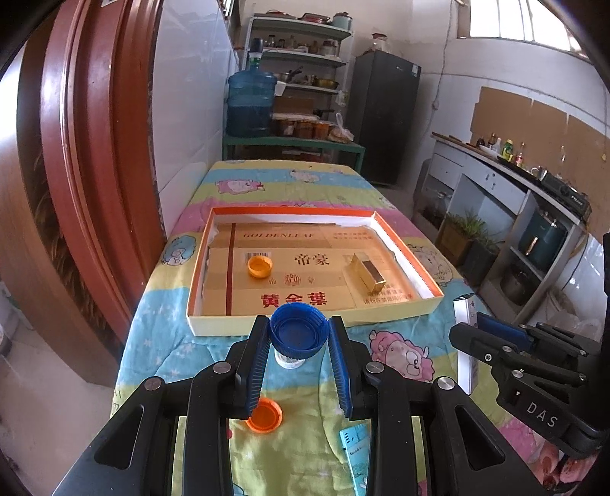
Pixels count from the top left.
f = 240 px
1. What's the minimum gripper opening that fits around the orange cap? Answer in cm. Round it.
3 cm
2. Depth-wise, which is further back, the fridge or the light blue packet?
the fridge
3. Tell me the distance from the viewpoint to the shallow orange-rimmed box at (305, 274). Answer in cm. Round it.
30 cm
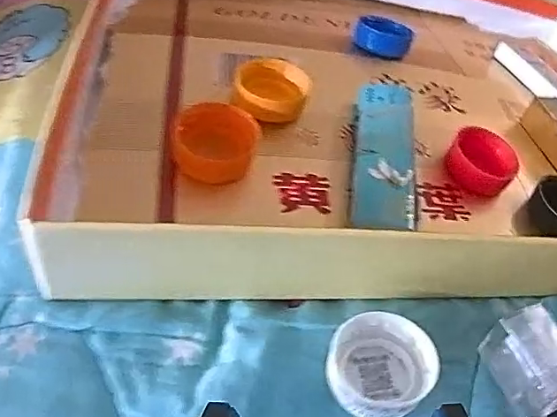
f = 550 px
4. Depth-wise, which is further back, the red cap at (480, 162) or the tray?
the red cap
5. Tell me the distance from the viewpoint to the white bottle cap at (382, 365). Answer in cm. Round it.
15 cm
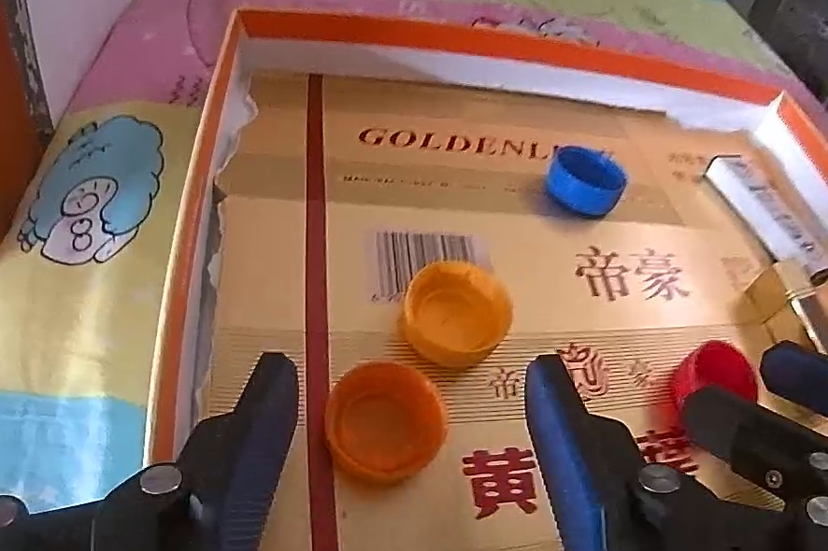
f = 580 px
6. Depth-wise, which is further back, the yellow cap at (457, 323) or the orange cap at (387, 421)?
the yellow cap
